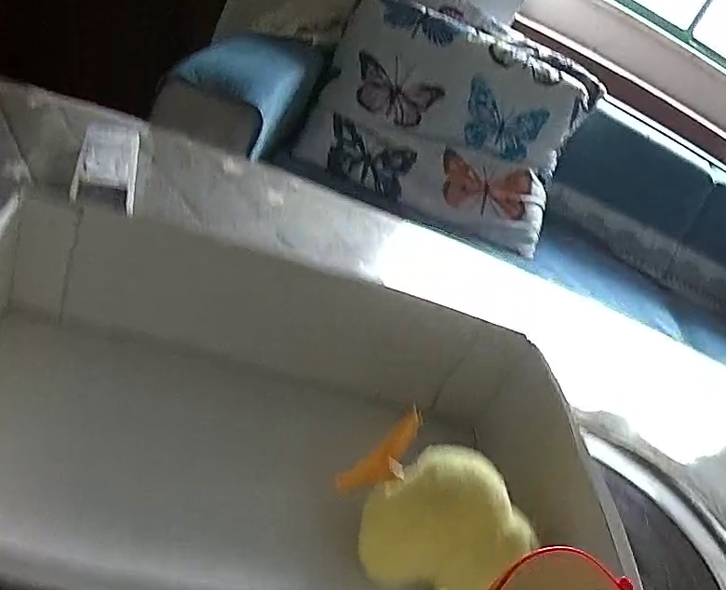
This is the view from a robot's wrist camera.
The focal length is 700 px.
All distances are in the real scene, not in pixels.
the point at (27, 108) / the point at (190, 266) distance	35.3 centimeters.
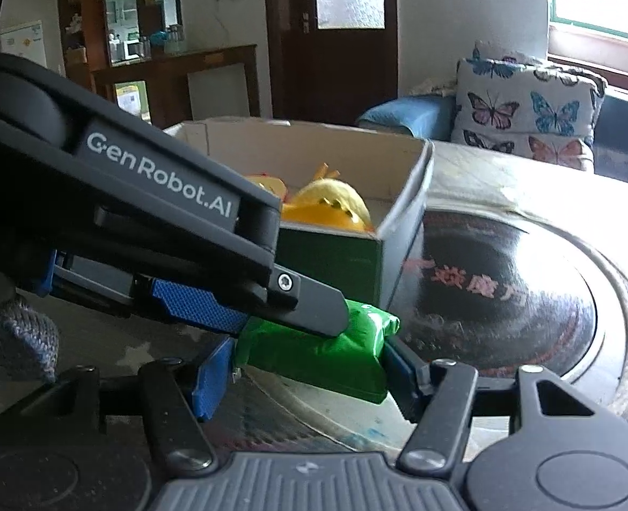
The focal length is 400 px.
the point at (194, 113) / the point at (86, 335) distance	296.4 centimeters.
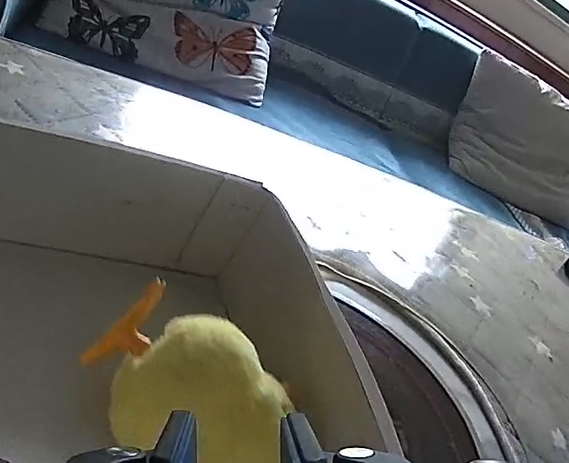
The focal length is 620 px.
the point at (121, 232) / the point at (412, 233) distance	31.9 centimeters.
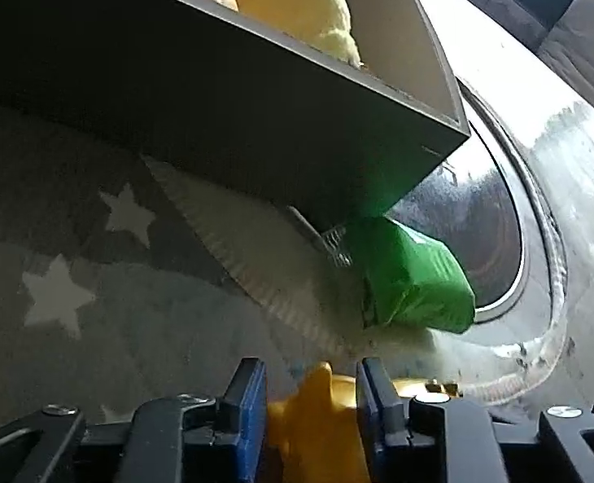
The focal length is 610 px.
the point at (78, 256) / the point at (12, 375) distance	4.5 centimeters.
